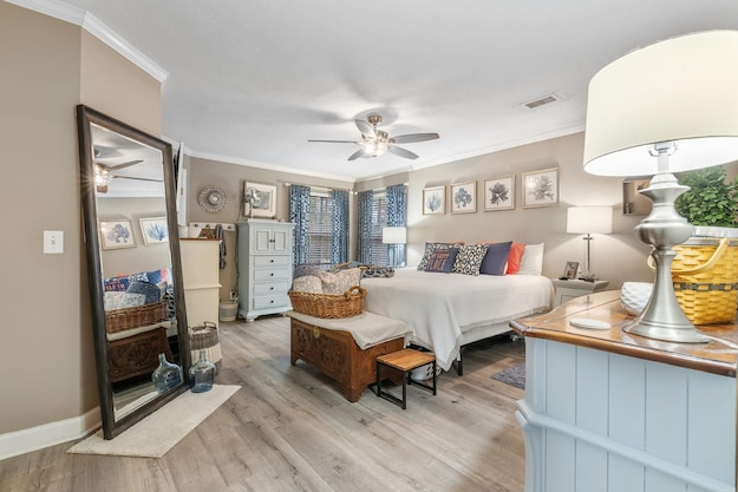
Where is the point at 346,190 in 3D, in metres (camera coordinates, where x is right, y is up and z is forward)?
(-0.45, 1.11, 6.59)

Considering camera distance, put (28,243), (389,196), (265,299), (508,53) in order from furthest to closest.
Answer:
(389,196) → (265,299) → (508,53) → (28,243)

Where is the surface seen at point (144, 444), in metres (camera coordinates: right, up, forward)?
(-1.26, -1.11, 1.84)

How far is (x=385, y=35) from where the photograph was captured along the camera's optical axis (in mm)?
2145

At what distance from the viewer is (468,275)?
371cm

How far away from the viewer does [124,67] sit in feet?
7.58

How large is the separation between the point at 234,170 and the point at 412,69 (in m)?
3.63

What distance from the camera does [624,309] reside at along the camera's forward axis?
1.19m

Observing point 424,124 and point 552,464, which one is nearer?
point 552,464

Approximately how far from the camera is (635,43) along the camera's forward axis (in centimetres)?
217

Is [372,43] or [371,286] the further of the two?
[371,286]

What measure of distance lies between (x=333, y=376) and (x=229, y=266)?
10.8 feet

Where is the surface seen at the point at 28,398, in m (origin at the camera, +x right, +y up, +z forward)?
(-1.88, -0.84, 1.82)

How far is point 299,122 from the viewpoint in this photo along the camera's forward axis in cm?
364

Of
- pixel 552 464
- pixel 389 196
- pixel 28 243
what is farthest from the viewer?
pixel 389 196

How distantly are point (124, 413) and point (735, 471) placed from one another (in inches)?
104

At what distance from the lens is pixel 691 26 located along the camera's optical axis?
6.66 feet

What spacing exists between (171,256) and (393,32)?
7.43 feet

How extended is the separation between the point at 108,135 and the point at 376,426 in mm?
2523

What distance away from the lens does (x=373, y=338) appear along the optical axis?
242 centimetres

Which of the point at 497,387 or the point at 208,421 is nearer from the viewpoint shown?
the point at 208,421

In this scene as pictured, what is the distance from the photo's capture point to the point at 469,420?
2.12 metres

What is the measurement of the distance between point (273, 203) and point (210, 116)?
7.24 ft
